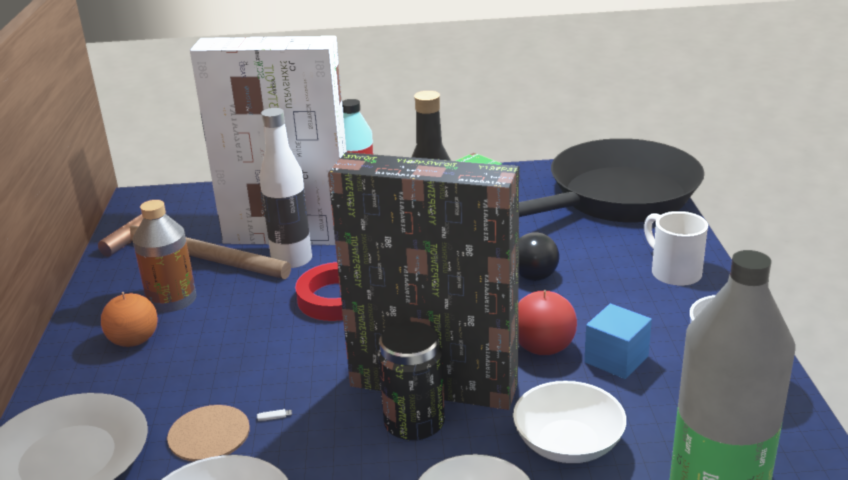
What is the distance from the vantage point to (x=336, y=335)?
1235 millimetres

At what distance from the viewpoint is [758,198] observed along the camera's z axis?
3.47 m

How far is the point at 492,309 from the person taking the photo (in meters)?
1.03

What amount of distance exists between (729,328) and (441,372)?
1.162 feet

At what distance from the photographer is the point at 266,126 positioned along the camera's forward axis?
1.29 metres

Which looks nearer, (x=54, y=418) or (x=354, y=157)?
(x=354, y=157)

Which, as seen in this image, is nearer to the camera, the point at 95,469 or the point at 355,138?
the point at 95,469

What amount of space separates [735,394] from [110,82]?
4.58m

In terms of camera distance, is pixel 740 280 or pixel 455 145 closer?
pixel 740 280

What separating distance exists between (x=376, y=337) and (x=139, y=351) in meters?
0.34

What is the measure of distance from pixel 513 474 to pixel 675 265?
455mm

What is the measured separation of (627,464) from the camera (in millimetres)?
1007

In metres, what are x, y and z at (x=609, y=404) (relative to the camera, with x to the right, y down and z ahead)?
(0.204, 0.181, 1.048)

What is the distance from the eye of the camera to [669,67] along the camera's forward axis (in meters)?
4.70

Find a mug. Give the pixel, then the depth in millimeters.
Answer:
[677, 250], 1276 millimeters

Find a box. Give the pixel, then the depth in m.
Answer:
(239,128), 1.357 m

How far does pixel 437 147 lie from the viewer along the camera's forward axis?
1.15 m

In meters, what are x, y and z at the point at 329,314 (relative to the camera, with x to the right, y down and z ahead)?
(-0.125, 0.098, 1.259)

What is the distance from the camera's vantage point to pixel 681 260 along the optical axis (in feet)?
4.21
